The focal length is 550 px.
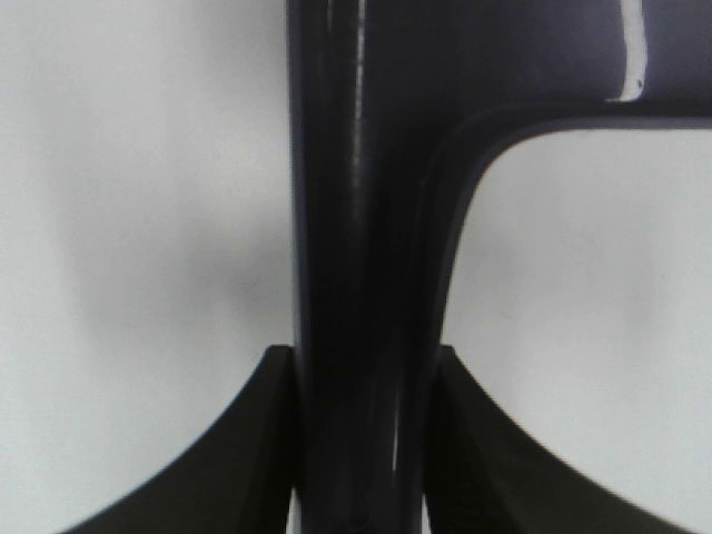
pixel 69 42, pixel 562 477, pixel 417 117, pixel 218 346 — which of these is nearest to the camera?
pixel 562 477

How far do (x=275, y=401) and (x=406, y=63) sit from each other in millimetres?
71

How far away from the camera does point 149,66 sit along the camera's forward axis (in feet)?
0.486

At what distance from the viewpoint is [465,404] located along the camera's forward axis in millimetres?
91

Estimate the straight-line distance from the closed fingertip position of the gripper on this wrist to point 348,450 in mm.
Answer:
18

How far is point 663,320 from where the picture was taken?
0.589ft

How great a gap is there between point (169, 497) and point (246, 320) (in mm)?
101

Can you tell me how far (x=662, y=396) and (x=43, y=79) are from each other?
21.2 centimetres

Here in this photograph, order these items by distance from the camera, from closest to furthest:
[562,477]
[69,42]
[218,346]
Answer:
[562,477]
[69,42]
[218,346]

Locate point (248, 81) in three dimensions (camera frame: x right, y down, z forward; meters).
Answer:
(-0.029, -0.044, 0.151)

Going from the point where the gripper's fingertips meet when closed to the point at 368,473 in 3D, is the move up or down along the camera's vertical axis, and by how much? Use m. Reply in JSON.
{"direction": "down", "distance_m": 0.022}

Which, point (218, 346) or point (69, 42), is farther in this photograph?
point (218, 346)

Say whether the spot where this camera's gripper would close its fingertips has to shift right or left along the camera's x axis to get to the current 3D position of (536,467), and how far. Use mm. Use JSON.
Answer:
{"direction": "right", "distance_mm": 25}

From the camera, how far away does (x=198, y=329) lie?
0.167 m

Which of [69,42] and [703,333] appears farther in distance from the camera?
[703,333]

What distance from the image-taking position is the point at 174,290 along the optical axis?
0.537ft

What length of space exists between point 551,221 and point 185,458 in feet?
0.423

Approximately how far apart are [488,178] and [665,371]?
0.091 meters

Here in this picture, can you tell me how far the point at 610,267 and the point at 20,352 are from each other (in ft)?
0.594

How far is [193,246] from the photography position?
0.161m

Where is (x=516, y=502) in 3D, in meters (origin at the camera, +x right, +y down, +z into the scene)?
(0.019, 0.031, 0.066)

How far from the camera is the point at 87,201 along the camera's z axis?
0.510 feet

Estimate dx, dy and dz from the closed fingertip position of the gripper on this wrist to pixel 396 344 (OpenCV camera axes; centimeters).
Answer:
(1.0, -0.9, 0.4)

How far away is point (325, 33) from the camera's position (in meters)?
0.111

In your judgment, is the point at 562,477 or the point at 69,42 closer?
the point at 562,477

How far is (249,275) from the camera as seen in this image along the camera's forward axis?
16.4 centimetres

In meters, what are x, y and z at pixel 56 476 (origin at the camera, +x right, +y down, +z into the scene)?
(-0.094, 0.074, 0.175)
